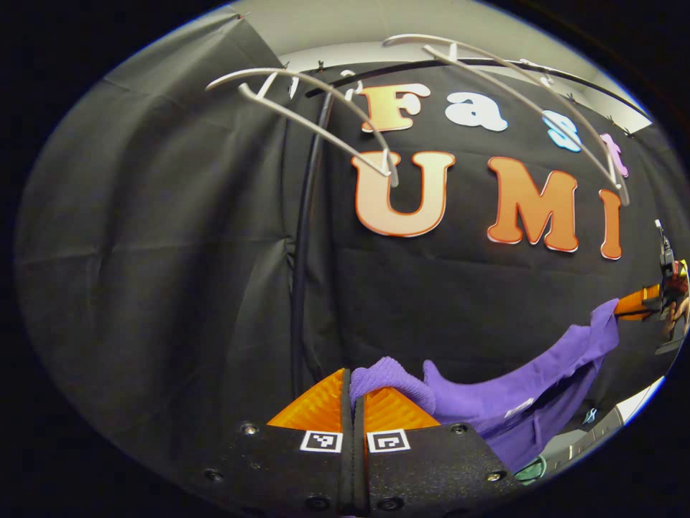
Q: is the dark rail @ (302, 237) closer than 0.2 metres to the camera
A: no
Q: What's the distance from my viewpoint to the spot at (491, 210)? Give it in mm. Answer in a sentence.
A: In this image, the depth of the spot at (491, 210) is roughly 540 millimetres.
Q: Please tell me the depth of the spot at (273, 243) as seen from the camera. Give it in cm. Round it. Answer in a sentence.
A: From the lens, the spot at (273, 243) is about 70 centimetres away.
